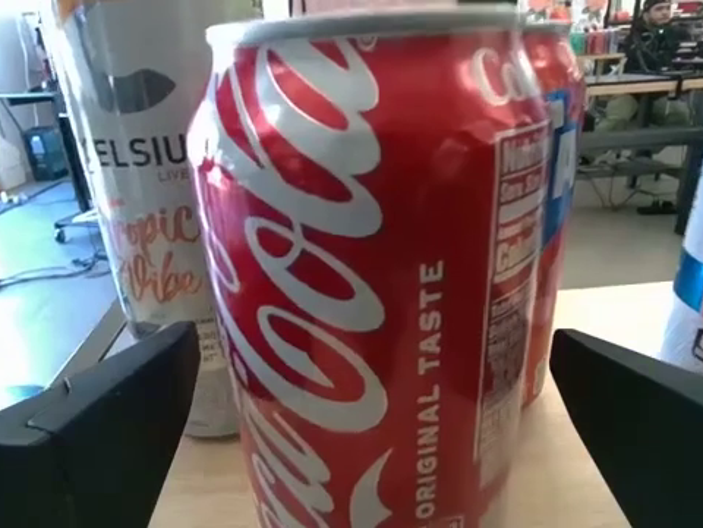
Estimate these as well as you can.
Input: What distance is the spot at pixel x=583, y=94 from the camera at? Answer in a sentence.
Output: The spot at pixel x=583, y=94 has a depth from the camera of 0.125 m.
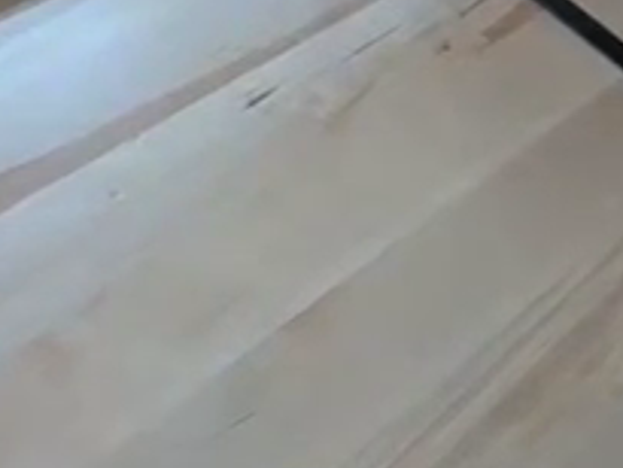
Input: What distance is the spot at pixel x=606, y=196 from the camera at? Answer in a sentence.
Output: The spot at pixel x=606, y=196 has a depth from the camera of 0.345 m.
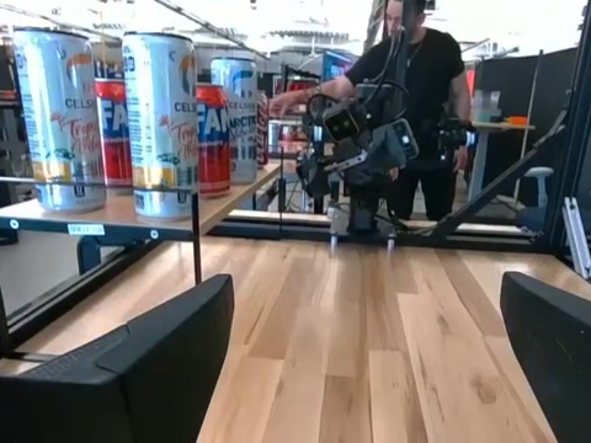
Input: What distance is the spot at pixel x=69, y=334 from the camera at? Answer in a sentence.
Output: The spot at pixel x=69, y=334 has a depth from the camera of 0.461 m.
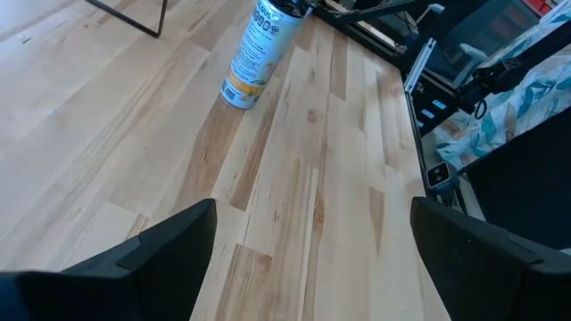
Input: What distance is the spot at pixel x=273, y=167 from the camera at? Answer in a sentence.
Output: The spot at pixel x=273, y=167 has a depth from the camera of 0.395 m.
